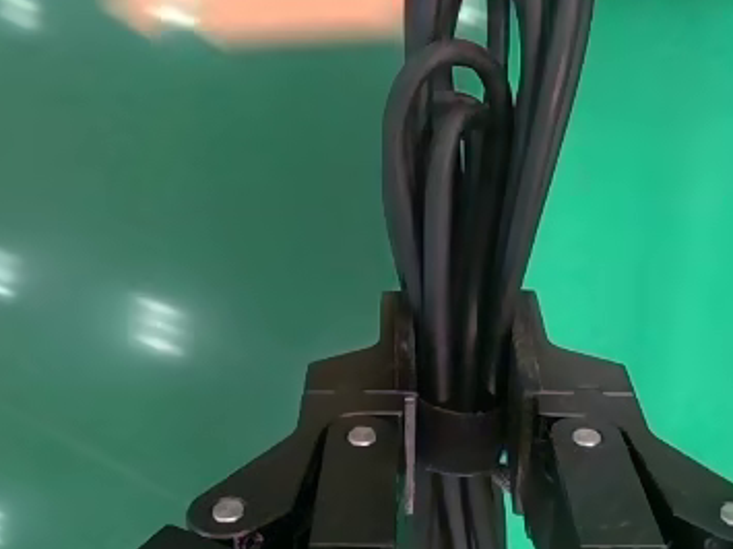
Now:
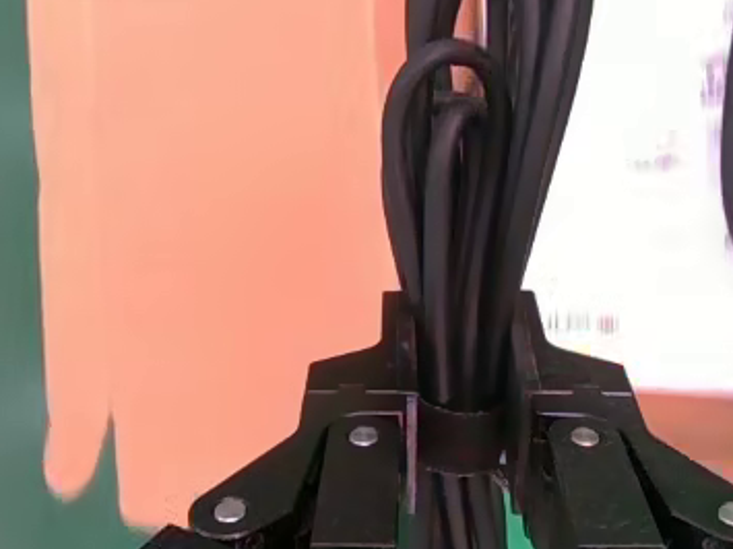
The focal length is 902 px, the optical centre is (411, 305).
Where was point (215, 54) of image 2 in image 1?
out of view
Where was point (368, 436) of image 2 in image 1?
on the gripper
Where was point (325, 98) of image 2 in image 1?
out of view
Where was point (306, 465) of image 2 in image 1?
on the gripper
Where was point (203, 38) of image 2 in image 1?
out of view
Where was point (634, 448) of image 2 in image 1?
on the gripper
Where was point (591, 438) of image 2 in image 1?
on the gripper
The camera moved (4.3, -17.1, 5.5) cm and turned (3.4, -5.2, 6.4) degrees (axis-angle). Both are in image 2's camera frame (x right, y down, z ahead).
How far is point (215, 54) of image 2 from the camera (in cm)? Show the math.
In image 1: out of view, so can't triangulate
Depth by eye ~ 35.8 cm
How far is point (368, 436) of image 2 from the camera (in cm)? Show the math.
In image 1: it moves with the camera, so can't triangulate
Depth by eye ~ 12.3 cm
